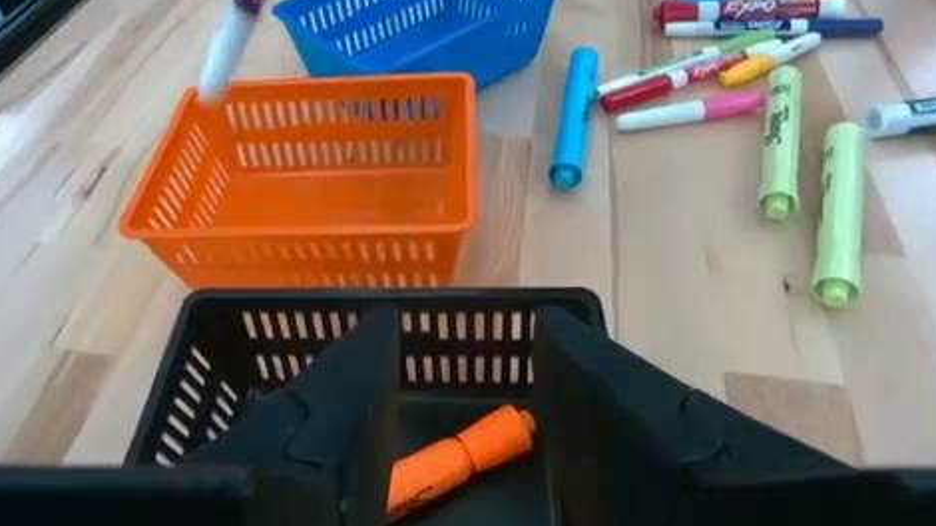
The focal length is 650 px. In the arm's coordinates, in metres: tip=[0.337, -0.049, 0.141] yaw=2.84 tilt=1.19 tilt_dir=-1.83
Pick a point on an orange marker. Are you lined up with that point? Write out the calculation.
Orange marker: pixel (455, 457)
Going straight down, the gripper lands: below the picture
Offset right in the picture: about -0.009 m
Offset up in the picture: about 0.047 m
Picture right, in the arm's axes = (cos(yaw), sin(yaw)) = (cos(2.84), sin(2.84)) = (-0.955, 0.297)
Picture up, in the arm's axes = (-sin(yaw), cos(yaw)) = (-0.297, -0.955)
Move = offset right * picture right + offset up * picture up = -0.009 * (-0.955, 0.297) + 0.047 * (-0.297, -0.955) = (-0.005, -0.048) m
Goal = tip + move = (0.337, -0.049) + (-0.005, -0.048) = (0.332, -0.097) m
Distance to move = sqrt((-0.005)^2 + (-0.048)^2) = 0.048 m
Lined up (within 0.02 m)? 0.048 >= 0.02, so no
